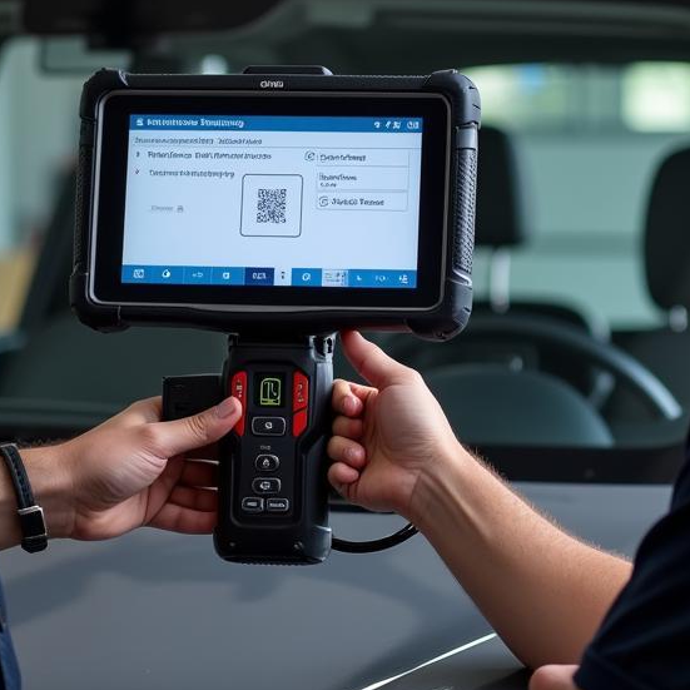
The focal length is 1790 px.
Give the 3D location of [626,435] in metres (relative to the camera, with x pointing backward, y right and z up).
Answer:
(-2.21, 0.35, -0.11)

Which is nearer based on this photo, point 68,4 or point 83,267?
point 83,267

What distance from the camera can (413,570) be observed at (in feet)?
6.27

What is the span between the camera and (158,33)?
8.12ft

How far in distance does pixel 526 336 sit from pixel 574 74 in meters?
7.00

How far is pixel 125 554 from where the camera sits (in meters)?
2.00

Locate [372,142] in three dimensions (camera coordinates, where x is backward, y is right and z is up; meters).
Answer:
(-1.68, 0.03, 0.19)

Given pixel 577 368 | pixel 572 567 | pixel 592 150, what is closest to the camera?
pixel 572 567

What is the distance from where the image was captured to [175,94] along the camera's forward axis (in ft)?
5.62

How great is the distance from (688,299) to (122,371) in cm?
81

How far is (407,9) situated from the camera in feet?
8.07

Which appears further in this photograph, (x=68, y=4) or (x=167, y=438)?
(x=68, y=4)

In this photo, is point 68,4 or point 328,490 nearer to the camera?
point 328,490

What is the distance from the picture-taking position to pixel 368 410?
174cm

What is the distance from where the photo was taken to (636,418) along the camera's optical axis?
2.27m

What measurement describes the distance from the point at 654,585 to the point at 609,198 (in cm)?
889

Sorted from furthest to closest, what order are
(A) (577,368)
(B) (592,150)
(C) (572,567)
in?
(B) (592,150)
(A) (577,368)
(C) (572,567)

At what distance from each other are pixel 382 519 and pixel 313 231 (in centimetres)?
47

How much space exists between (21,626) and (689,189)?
1.27m

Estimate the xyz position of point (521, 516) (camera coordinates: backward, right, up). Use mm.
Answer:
(-1691, 166, -161)

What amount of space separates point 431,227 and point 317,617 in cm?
42

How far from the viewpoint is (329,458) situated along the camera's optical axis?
5.62 feet

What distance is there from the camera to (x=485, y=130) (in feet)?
9.66
